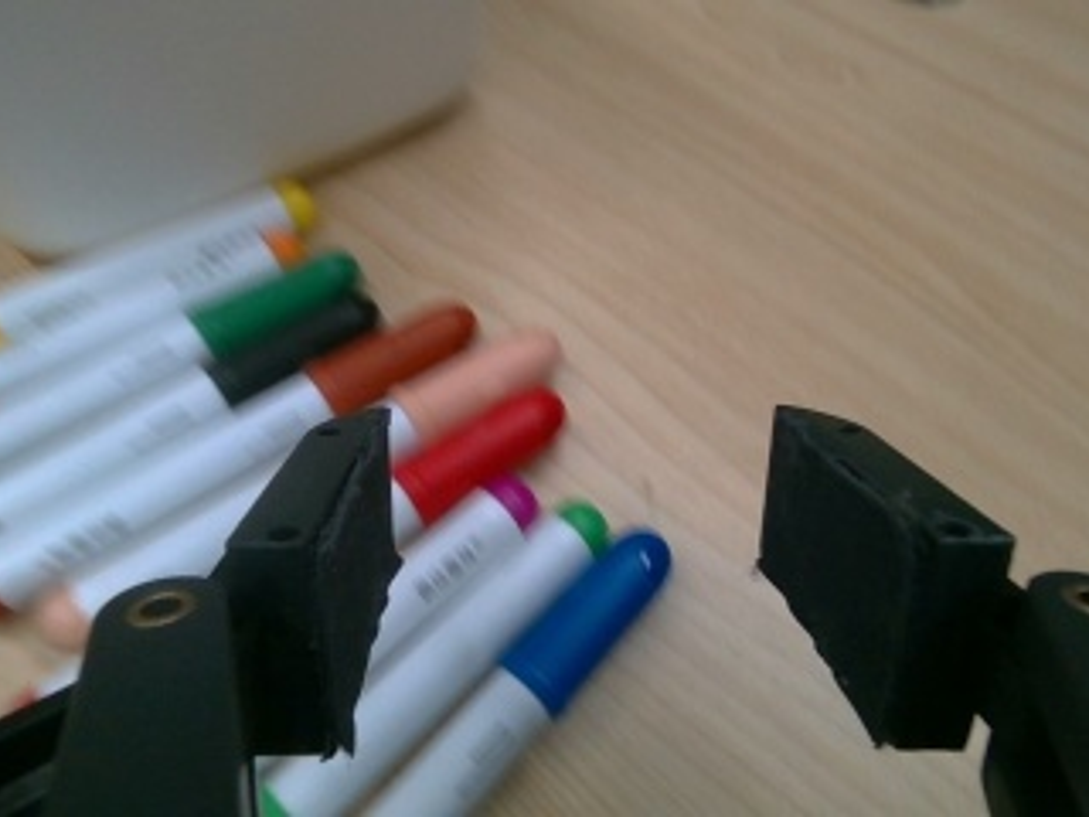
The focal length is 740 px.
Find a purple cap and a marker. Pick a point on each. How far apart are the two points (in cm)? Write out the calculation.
Purple cap: at (508, 488), depth ≈ 17.6 cm
Marker: at (454, 774), depth ≈ 14.4 cm
Difference in the image plane ≈ 5.4 cm
Depth difference = 17.6 - 14.4 = 3.2 cm
Straight-line distance = sqrt(difference in the image plane^2 + depth difference^2) = sqrt(5.4^2 + 3.2^2) = 6.3 cm
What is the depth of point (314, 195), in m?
0.237
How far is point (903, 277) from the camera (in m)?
0.238
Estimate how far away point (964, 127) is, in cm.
28.0
